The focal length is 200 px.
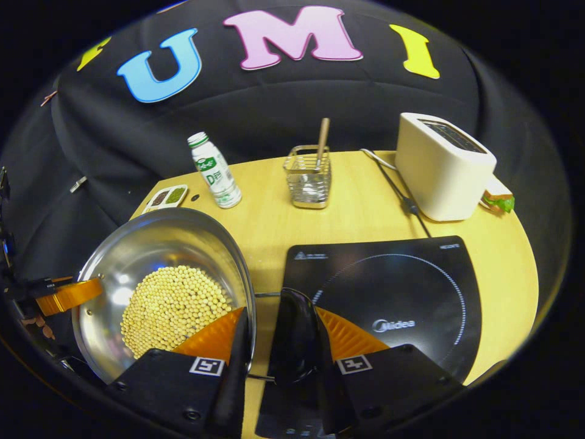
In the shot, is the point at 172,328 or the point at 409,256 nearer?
the point at 172,328

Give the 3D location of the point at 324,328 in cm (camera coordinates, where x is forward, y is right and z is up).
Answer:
(9.8, 2.0, -7.3)

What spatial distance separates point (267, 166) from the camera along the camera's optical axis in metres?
0.56

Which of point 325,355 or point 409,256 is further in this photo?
point 409,256

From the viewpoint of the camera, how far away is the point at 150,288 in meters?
0.20

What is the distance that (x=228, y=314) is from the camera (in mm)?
118

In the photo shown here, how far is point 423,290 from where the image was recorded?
0.621ft

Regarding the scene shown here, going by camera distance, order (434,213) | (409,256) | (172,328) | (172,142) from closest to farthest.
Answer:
1. (172,328)
2. (409,256)
3. (434,213)
4. (172,142)

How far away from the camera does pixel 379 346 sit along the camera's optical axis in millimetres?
72

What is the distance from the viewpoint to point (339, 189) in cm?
42.7

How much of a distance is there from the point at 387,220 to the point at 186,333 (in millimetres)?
373

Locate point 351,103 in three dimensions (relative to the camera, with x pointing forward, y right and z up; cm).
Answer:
(51.2, 20.2, 42.8)

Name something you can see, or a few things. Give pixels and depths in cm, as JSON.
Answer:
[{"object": "wooden table", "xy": [356, 201], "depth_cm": 39.2}, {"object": "induction cooktop", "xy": [404, 286], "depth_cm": 20.0}]

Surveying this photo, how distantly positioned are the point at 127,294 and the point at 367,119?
0.80m

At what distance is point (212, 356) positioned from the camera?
6.5cm

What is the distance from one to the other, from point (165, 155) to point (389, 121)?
0.85 meters

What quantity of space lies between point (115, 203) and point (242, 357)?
3.137ft

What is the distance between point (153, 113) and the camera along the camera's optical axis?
18.72 inches
